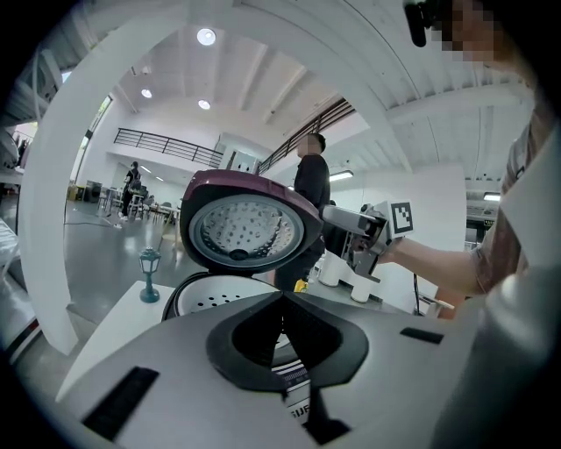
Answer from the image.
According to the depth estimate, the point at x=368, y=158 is 219 centimetres from the camera.
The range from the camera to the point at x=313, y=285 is 236 centimetres.
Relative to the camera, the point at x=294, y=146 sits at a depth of 342 centimetres.
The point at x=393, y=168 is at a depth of 207 centimetres.
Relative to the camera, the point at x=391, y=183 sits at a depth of 209 centimetres.
